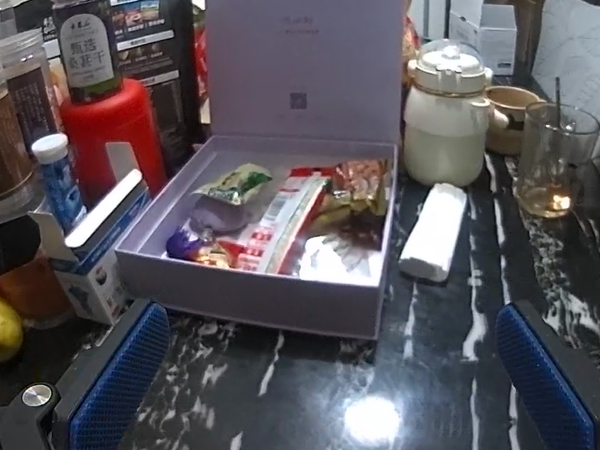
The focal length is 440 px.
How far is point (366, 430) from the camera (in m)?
0.26
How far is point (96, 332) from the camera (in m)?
0.32
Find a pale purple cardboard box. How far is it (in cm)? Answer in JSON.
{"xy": [304, 2], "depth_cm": 43.7}
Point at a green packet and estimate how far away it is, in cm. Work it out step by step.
Pixel: (244, 182)
Edges: (214, 199), (268, 171)
Span in the image = √((268 − 214)² + (199 − 171)²) = 61 px
True span ≈ 6.4 cm
Distance = focal length × true span ÷ span in the image = 440 × 6.4 ÷ 61 = 46.2 cm
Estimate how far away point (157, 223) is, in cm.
39.8
